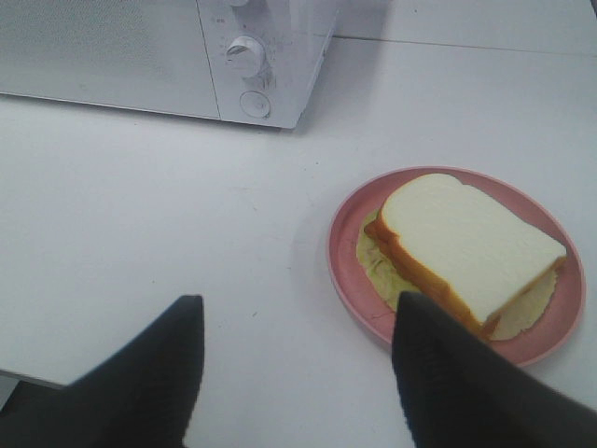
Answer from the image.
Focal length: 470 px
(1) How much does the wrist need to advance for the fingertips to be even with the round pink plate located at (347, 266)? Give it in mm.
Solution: Approx. 265 millimeters.
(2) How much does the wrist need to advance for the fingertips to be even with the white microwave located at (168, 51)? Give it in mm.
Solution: Approx. 427 millimeters.
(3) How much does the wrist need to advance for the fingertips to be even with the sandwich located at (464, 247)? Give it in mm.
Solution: Approx. 234 millimeters.
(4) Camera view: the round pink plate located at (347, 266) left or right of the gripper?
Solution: Right.
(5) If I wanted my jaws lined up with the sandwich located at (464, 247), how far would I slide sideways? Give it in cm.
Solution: 13.7 centimeters to the right.
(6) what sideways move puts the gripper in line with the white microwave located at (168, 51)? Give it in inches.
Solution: 5.1 inches to the left.
